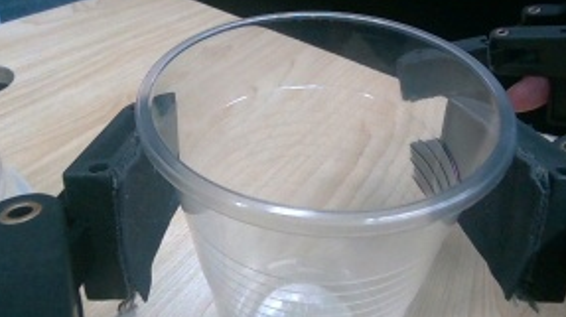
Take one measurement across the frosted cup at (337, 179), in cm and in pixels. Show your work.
True size ≈ 5.2 cm
Edges: (170, 179), (497, 179)
Size in the image = 497 − 170 = 327 px
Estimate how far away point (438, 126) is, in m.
0.100
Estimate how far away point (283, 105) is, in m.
0.132
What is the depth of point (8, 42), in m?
0.390
